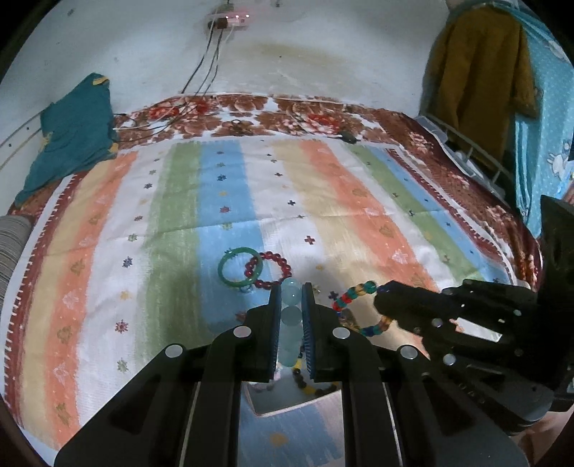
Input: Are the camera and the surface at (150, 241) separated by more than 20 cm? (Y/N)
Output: Y
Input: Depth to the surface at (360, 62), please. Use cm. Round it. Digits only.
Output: 81
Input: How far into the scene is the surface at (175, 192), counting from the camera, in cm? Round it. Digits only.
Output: 45
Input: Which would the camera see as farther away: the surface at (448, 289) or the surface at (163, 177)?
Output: surface at (163, 177)
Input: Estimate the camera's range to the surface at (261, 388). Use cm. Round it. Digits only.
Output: 22
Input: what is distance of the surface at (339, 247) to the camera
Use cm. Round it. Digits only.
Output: 41
